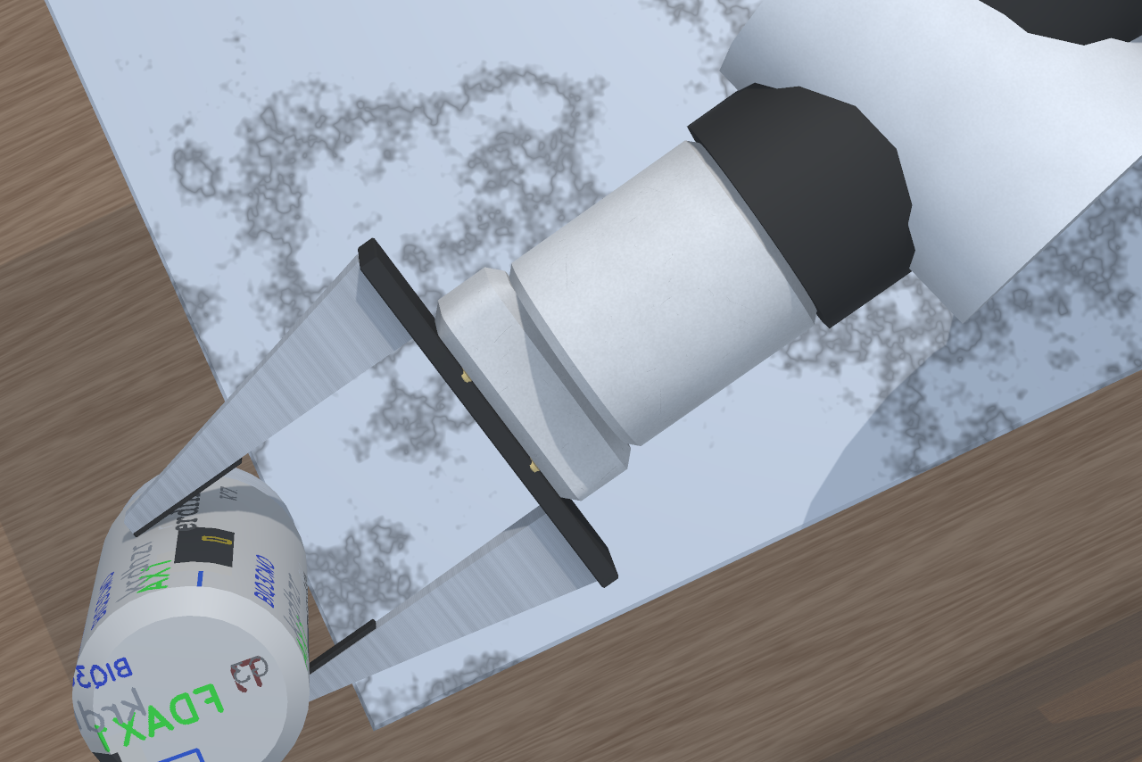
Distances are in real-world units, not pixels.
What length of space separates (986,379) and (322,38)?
0.349 metres

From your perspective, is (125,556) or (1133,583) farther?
(1133,583)

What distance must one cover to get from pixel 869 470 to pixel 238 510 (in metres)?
0.415

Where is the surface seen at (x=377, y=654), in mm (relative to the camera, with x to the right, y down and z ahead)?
(-58, 82, 641)

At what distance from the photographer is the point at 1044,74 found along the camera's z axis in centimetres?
56.7

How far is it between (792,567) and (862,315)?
0.615 m

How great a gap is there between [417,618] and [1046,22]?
249 mm

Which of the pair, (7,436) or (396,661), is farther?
(7,436)

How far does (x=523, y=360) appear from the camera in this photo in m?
0.608

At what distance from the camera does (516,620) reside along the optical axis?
0.983 m

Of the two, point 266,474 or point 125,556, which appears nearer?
point 125,556

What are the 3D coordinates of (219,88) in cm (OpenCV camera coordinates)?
(-16.6, -13.8, 101.6)

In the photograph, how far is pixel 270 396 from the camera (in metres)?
0.613

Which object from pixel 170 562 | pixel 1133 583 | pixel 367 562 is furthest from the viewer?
pixel 1133 583

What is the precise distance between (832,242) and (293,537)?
0.628 feet

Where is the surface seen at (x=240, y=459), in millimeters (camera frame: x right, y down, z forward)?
(-95, 23, 618)

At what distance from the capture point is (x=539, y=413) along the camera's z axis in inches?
24.16

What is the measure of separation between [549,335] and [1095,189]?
15.2 cm

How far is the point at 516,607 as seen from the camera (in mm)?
641

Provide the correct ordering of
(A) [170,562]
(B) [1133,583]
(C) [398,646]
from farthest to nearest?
(B) [1133,583] → (C) [398,646] → (A) [170,562]

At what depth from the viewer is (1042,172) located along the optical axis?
56.5 cm

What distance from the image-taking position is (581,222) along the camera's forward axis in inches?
23.96

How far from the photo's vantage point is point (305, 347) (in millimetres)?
609
